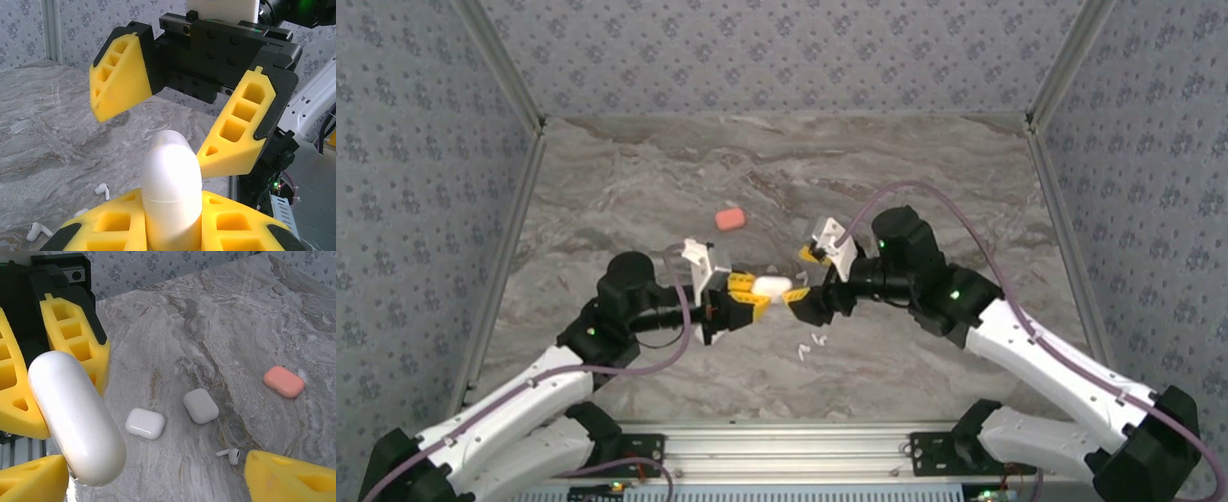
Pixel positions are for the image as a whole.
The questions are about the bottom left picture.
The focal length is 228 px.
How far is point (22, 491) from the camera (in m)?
0.064
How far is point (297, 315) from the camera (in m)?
0.502
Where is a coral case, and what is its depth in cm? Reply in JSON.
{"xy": [284, 381], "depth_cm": 37.3}
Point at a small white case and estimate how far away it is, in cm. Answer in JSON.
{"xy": [145, 423], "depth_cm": 35.3}
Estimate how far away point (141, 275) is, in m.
0.691
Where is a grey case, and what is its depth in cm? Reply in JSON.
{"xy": [200, 406], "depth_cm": 36.1}
